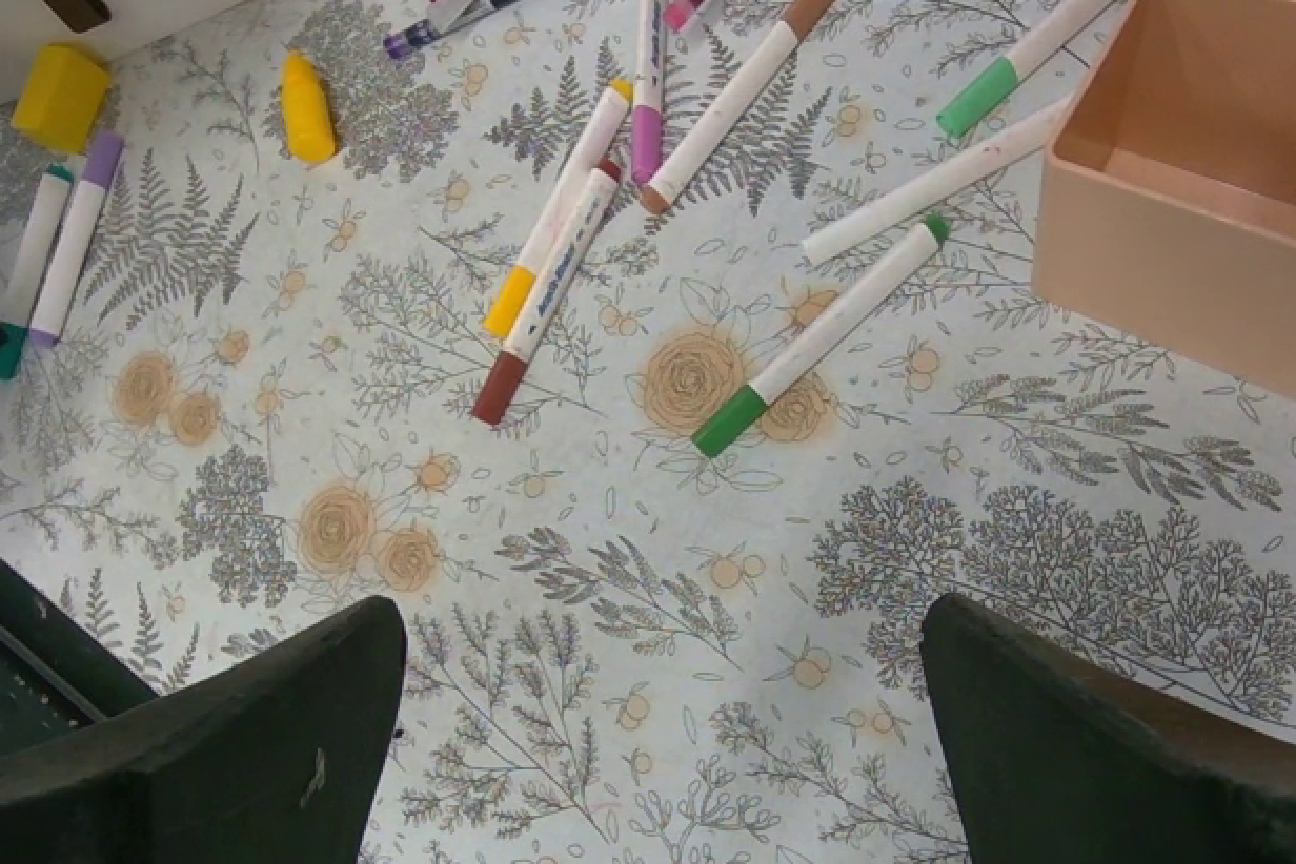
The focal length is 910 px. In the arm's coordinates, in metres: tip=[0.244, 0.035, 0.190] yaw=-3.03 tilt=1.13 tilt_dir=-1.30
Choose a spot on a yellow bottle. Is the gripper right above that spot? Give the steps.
Yellow bottle: pixel (301, 93)
Spot straight below the gripper: (837, 669)
Error right in the image ≈ -0.243 m
Error up in the image ≈ 0.279 m
Image right, in the arm's axes = (cos(yaw), sin(yaw)) = (cos(-3.03), sin(-3.03)) = (-0.994, -0.111)
Image up, in the arm's axes = (-sin(yaw), cos(yaw)) = (0.111, -0.994)
Move = error right × image right + error up × image up = -0.243 × (-0.994, -0.111) + 0.279 × (0.111, -0.994) = (0.273, -0.250) m
Target = tip + move = (0.244, 0.035) + (0.273, -0.250) = (0.517, -0.215) m
Length of the move = √(0.273² + (-0.250)²) = 0.370 m
Lined up (within 0.02 m)? 0.370 ≥ 0.02, so no
